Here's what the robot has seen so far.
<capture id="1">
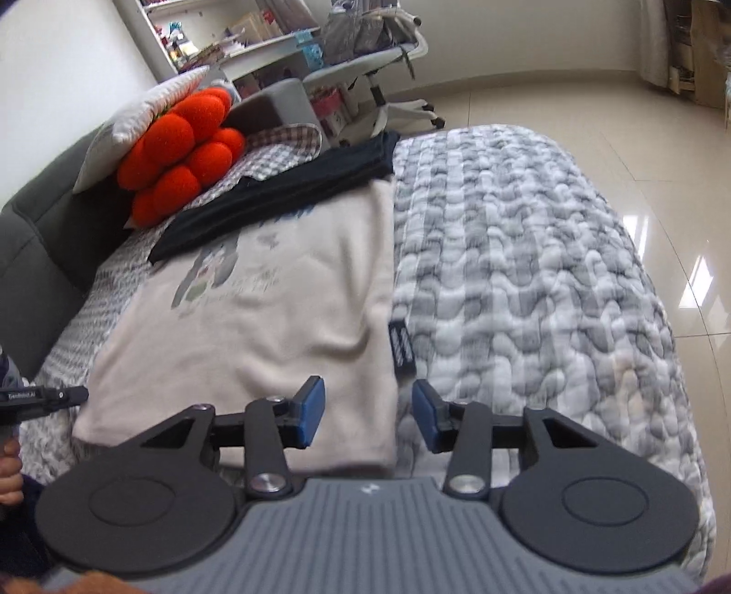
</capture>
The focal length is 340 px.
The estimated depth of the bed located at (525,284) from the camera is 0.199 m.
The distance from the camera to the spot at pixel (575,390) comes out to 0.143 m.
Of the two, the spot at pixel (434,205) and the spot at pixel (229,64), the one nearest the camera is the spot at pixel (434,205).
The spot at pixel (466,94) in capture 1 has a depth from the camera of 1.804 m.
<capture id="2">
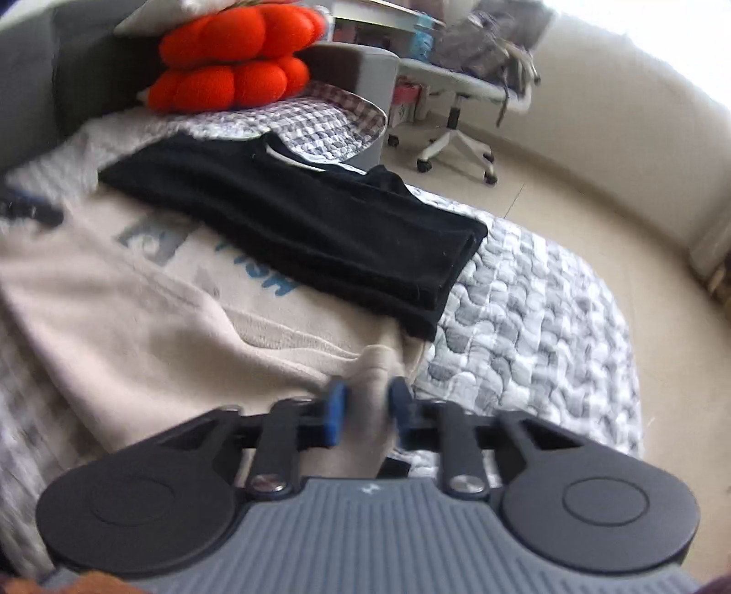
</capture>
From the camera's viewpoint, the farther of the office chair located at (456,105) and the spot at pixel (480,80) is the office chair located at (456,105).
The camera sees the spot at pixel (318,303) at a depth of 0.212 m.
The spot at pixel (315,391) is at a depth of 0.148 m.
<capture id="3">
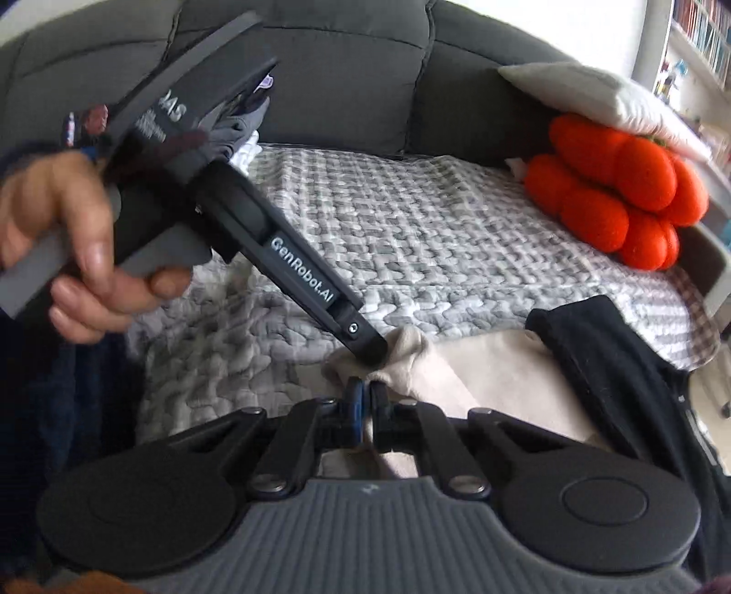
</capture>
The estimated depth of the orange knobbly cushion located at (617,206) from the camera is 0.452 m.
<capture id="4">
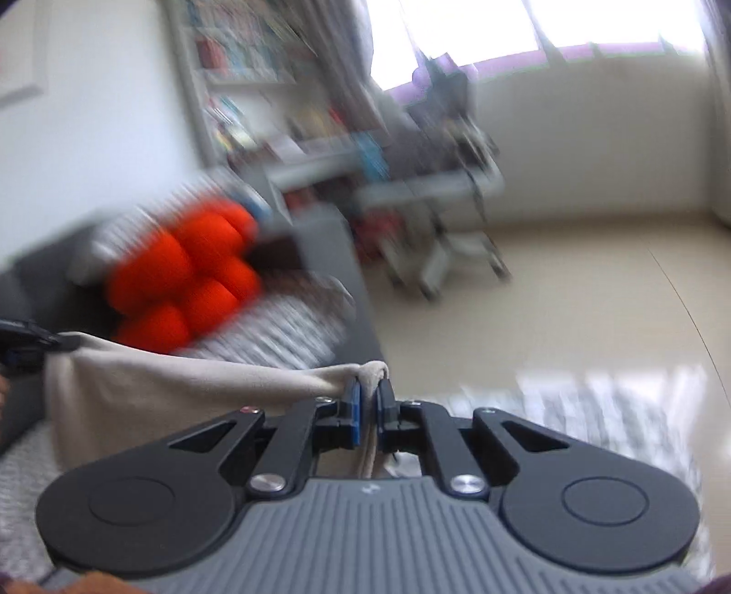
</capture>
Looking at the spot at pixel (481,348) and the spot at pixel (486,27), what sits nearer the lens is the spot at pixel (481,348).
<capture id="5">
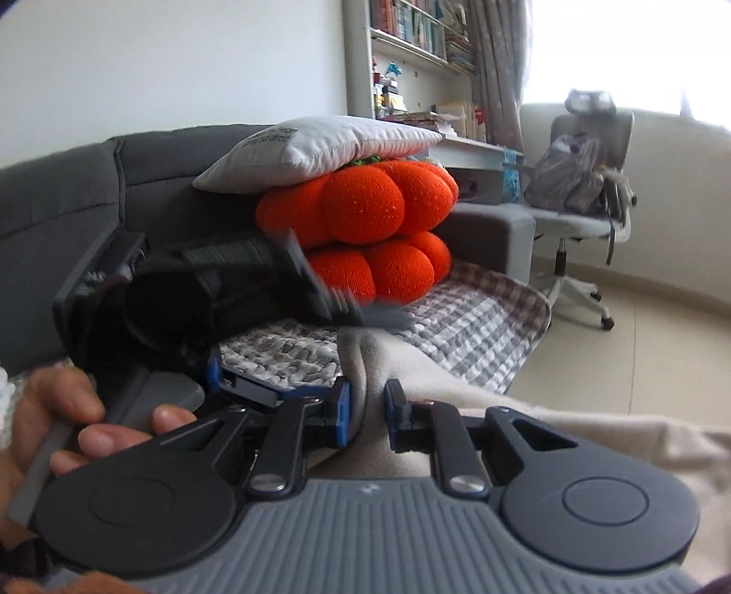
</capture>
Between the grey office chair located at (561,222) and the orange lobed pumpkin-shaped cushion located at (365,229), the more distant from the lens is the grey office chair.
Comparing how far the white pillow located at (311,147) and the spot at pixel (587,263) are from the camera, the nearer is the white pillow located at (311,147).
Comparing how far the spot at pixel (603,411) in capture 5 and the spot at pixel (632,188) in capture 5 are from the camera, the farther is the spot at pixel (632,188) in capture 5.
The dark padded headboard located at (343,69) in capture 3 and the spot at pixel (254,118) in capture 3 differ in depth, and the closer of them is the spot at pixel (254,118) in capture 3.
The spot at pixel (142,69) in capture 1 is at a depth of 1.051 m.
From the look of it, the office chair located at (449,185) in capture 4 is 1.241 m from the camera.
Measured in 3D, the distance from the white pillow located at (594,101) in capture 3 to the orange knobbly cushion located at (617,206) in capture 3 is 0.187 m.
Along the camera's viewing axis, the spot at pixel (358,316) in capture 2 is 0.206 m out.
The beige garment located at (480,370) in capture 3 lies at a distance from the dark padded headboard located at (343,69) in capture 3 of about 0.644 m.
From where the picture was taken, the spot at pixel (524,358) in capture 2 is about 0.210 m away.
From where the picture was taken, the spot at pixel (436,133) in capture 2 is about 1.552 m away.
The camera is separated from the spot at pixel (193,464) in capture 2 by 0.058 m.
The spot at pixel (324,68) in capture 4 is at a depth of 1.784 m.
